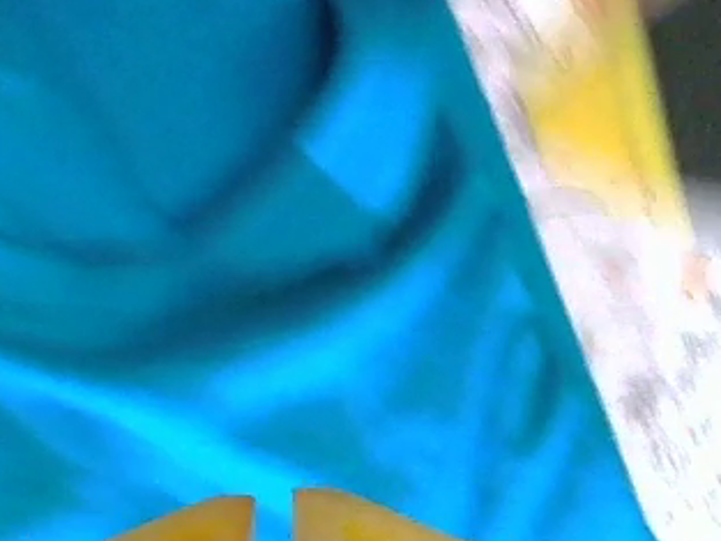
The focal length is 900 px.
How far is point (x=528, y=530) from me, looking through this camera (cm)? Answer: The depth is 28.0 cm.
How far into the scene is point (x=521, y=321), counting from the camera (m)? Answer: About 0.280 m.
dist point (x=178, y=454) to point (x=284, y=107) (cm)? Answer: Close to 9.4 cm.
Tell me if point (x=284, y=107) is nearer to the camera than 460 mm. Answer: yes
